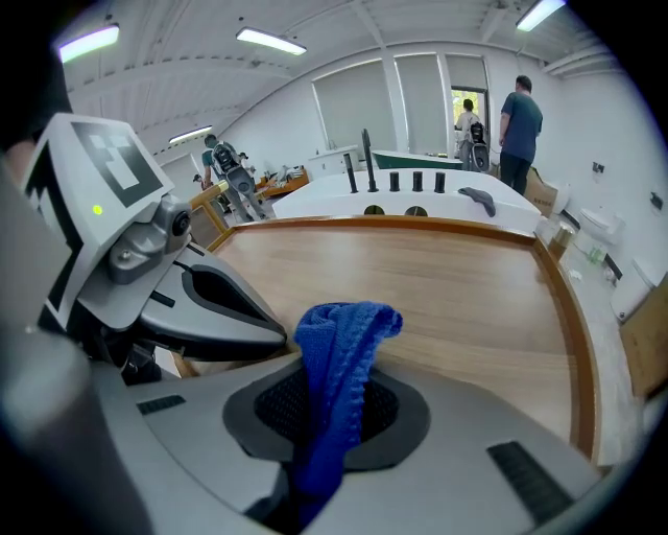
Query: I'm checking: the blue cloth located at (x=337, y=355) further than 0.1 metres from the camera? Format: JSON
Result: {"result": false}
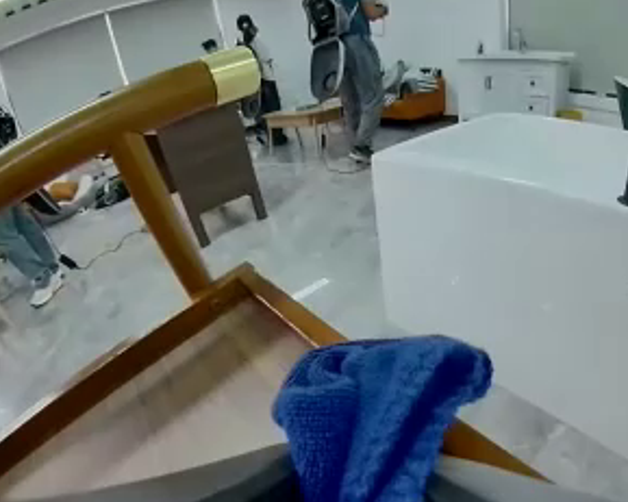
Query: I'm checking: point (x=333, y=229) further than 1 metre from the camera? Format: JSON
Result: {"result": true}
